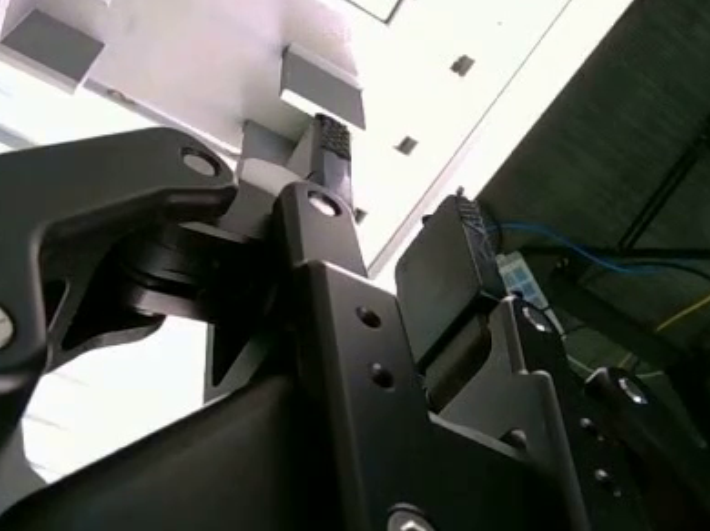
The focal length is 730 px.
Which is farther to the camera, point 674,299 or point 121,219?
point 674,299

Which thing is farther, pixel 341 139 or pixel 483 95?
pixel 483 95

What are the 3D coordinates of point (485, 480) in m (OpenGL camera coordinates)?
(0.016, -0.027, -0.089)

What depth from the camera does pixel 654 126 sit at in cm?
122.0

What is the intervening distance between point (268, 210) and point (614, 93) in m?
1.178

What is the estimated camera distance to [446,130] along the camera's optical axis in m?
0.311

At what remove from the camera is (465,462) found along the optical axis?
0.090m

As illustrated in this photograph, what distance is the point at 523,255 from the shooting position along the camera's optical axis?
1345mm

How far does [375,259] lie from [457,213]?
0.189 metres

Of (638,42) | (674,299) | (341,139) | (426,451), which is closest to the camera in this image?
(426,451)

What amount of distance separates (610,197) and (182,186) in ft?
4.196

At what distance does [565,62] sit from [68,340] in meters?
0.246

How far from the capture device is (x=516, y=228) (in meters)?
1.310

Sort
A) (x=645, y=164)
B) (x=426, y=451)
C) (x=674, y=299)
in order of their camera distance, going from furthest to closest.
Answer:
(x=674, y=299) → (x=645, y=164) → (x=426, y=451)

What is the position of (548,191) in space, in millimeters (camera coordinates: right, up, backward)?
(336, 126, -1280)

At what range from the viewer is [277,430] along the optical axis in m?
0.080

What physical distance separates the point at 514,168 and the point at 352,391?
1.215 metres

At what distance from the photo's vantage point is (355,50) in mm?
282

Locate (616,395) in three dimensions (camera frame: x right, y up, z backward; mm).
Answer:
(44, -22, -122)

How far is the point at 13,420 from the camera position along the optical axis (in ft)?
0.228

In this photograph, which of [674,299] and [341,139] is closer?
[341,139]

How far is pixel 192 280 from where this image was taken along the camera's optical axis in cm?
11.1

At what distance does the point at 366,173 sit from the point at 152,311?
0.711 feet
